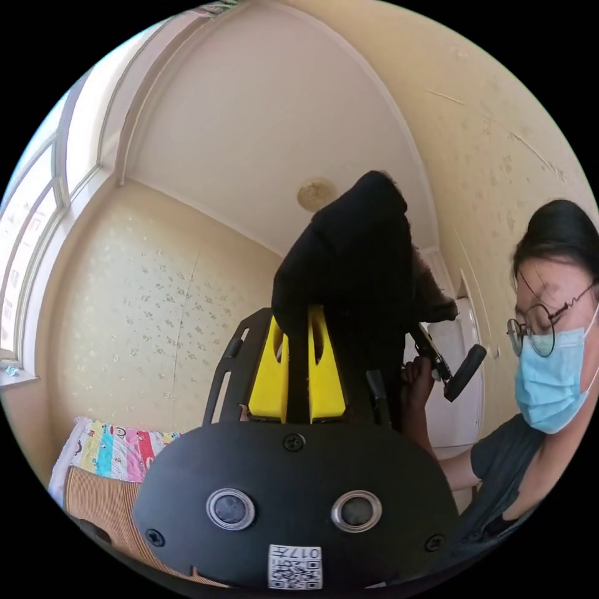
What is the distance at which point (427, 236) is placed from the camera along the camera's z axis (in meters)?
2.778

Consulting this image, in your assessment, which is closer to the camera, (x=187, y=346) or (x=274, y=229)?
(x=187, y=346)

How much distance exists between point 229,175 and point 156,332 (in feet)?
7.001

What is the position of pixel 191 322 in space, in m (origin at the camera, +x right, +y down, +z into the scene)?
(-1.356, 0.209, 1.915)

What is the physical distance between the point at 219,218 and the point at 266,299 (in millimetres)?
1561

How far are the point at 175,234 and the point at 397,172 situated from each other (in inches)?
122.81

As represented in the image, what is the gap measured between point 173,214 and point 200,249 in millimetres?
677

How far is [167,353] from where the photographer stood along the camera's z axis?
62.73 inches

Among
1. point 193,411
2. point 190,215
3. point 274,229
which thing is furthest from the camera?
point 274,229

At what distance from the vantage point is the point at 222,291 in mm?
2342

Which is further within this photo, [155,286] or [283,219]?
[283,219]

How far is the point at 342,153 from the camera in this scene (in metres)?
1.624

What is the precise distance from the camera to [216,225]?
2444 millimetres

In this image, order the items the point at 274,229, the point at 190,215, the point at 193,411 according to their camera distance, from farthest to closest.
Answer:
the point at 274,229 > the point at 190,215 > the point at 193,411

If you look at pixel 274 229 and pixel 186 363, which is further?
pixel 274 229

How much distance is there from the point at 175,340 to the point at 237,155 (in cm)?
233.0

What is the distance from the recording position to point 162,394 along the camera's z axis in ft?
4.631

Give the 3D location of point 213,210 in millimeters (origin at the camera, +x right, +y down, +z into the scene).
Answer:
(-1389, -1486, 2306)

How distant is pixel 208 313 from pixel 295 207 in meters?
1.969

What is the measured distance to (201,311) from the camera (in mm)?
2053

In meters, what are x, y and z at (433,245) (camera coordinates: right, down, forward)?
(2.792, -1.276, 2.982)

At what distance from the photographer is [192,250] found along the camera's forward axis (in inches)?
81.73

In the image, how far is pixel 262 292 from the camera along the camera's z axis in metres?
2.904
